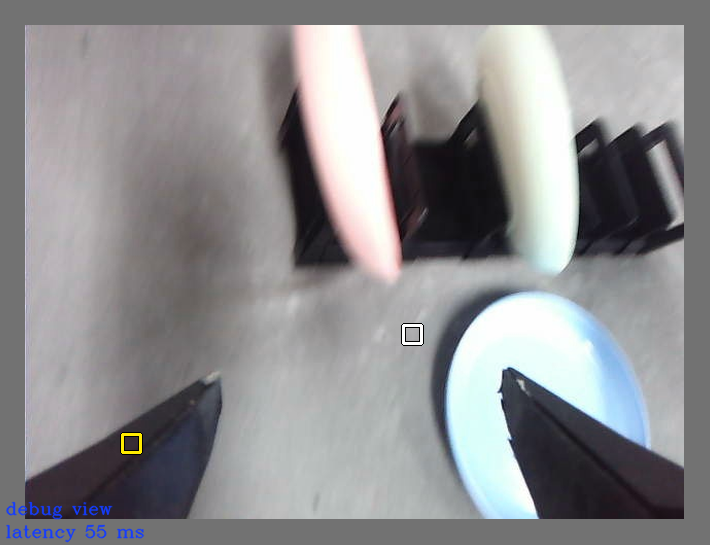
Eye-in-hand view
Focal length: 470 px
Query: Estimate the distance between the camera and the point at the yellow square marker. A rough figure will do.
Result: 0.09 meters.
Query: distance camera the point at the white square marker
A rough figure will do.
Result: 0.39 meters.
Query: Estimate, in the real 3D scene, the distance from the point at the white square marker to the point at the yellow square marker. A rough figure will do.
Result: 0.31 meters.
